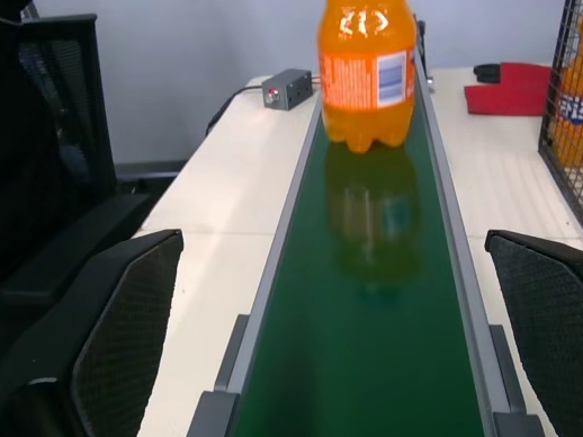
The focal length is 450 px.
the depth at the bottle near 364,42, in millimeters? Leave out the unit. 267
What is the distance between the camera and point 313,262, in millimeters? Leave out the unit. 211
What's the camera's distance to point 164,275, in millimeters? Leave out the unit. 91
